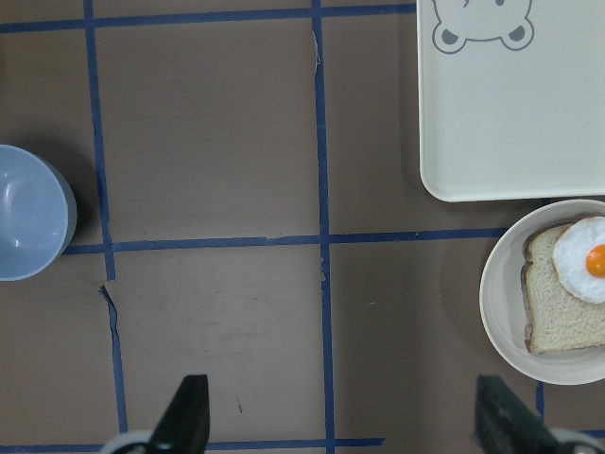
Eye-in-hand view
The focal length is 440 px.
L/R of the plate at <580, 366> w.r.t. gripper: Right
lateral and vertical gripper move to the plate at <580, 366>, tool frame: Right 29 cm, down 13 cm
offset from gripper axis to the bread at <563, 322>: Right 26 cm, down 7 cm
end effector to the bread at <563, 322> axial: 30 cm
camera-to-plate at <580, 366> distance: 48 cm
